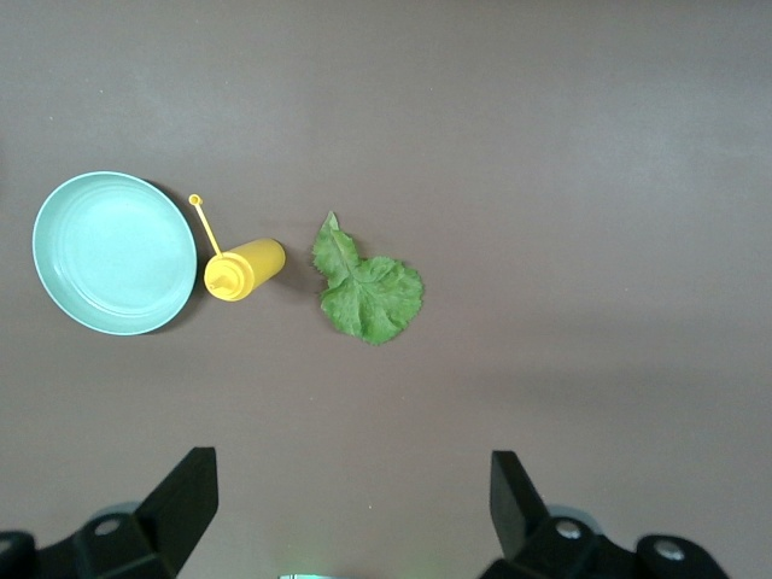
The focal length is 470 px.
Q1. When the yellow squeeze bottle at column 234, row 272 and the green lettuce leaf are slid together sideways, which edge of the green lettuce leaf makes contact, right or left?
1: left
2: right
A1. 1

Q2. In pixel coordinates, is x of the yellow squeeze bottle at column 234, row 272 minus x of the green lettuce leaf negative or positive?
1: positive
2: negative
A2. 2

